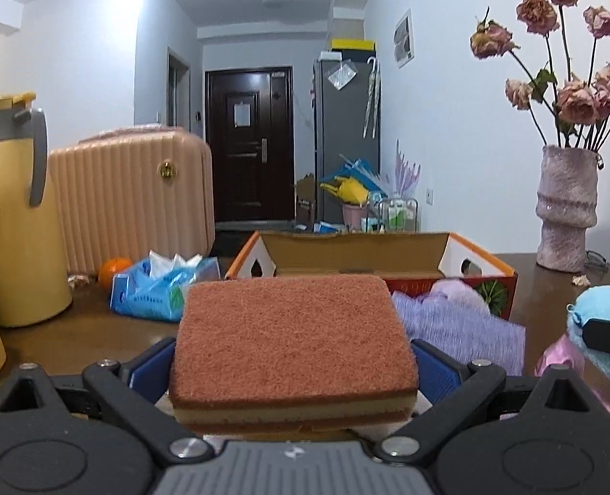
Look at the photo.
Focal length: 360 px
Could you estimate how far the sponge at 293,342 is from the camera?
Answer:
13.4cm.
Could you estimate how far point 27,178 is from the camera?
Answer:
35.1cm.
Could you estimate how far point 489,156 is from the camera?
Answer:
124.8cm.
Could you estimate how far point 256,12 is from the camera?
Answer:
364.3cm.
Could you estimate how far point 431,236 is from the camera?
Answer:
58.1cm.
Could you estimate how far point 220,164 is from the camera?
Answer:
469.1cm.
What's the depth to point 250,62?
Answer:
431.6cm.
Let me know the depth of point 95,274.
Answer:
54.4cm.
